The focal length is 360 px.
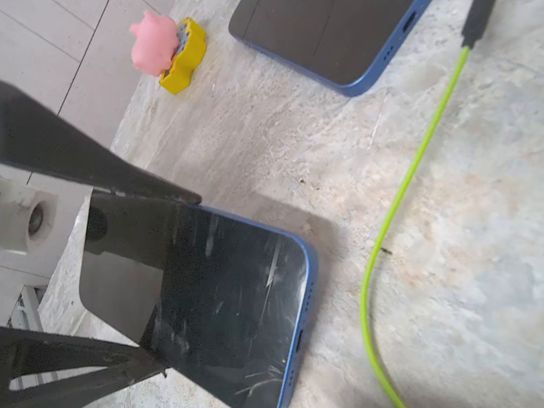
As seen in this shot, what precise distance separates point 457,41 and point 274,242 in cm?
10.1

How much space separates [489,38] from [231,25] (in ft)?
0.600

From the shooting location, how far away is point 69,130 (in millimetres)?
137

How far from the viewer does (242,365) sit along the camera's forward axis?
13.9cm

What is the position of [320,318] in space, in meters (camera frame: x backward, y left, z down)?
(-0.140, -0.020, 0.043)

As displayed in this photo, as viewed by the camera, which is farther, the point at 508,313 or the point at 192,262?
the point at 192,262

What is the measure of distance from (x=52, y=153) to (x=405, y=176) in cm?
12.4

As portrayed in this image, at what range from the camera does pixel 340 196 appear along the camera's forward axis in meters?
0.156

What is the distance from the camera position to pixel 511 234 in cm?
10.4

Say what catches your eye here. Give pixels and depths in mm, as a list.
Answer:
- pink toy (162,46): 308 mm

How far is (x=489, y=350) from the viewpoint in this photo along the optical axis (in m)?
0.096

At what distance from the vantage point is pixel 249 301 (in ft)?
0.460

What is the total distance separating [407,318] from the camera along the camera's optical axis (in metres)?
0.116

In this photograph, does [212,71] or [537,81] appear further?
[212,71]

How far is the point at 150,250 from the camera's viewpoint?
0.601 feet

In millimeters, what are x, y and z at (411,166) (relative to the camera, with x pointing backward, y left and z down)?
(-127, -49, -12)

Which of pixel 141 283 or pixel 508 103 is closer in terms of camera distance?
pixel 508 103

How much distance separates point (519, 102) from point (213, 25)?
0.263 m
